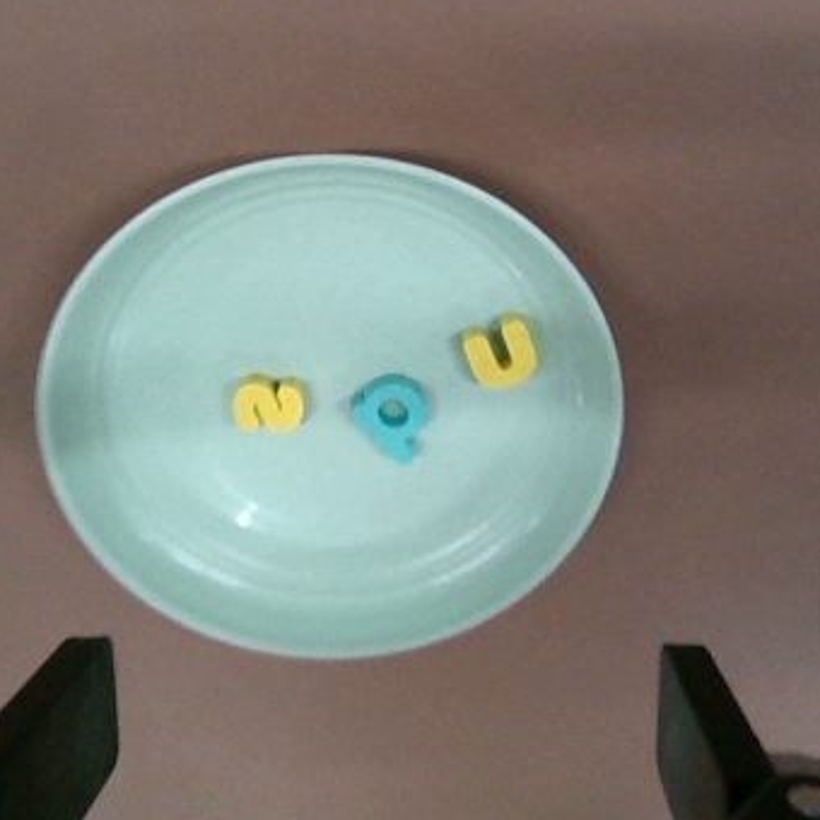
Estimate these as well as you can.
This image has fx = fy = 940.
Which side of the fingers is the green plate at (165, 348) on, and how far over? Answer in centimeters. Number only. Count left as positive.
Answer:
+8.8
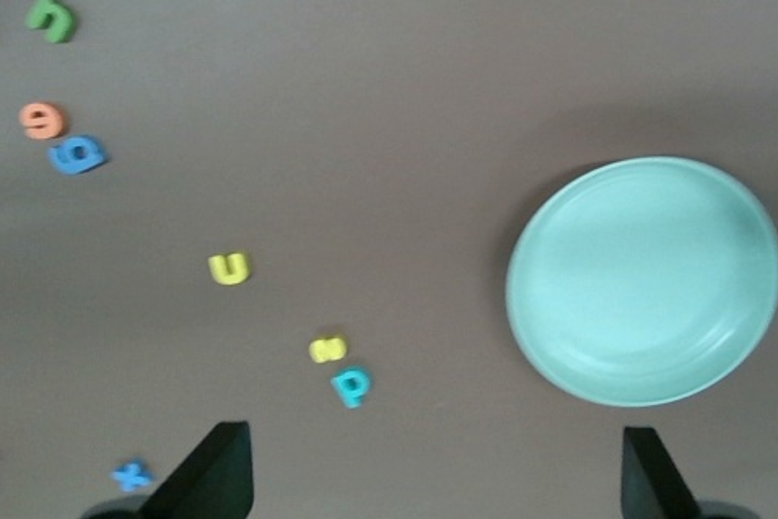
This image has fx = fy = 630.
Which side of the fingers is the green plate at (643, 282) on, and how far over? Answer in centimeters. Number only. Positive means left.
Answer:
-13.5
